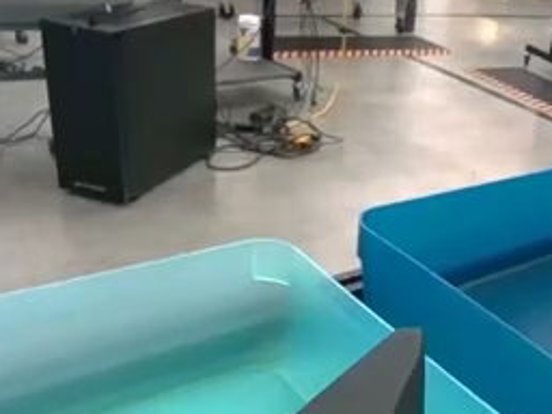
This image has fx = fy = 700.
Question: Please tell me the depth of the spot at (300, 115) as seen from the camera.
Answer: ~340.0 centimetres.

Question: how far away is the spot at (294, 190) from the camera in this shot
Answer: ~264.0 centimetres.

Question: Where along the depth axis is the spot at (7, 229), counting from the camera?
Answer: ~231.6 centimetres.

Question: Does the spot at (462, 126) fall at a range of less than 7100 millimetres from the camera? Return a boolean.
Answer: True

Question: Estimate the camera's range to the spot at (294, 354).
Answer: ~36.8 centimetres.

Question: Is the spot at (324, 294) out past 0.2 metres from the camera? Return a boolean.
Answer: True

